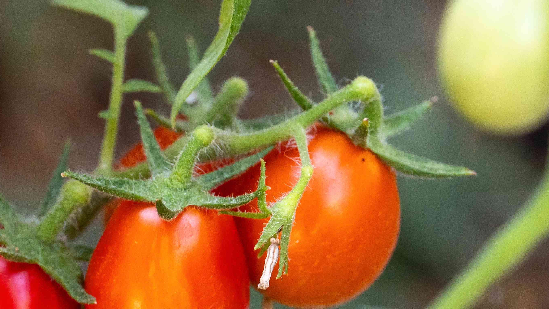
Determine whether the orange tomato at (326, 221) is narrower than 0.9 inches. Yes or no?
No
I'd like the real length of the tomato calyx at (176, 176), please. Report lengths in inches.
1.5
Checking: how far is the tomato calyx at (176, 176) from the orange tomato at (326, 221)? Report lengths in inches.
1.3
